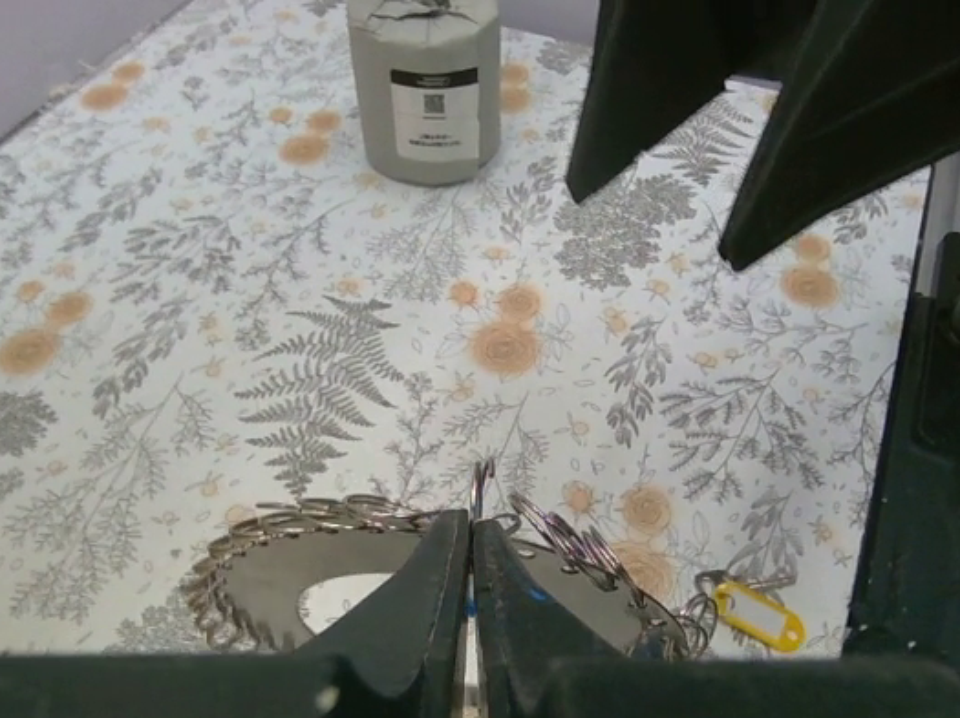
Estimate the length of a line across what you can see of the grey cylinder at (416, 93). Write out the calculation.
Physical span ≈ 10.2 cm
Edges: (357, 93), (498, 93)
Span in pixels = 498 - 357 = 141 px
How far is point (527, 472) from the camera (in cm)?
41.8
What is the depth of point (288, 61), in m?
0.656
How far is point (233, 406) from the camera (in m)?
0.444
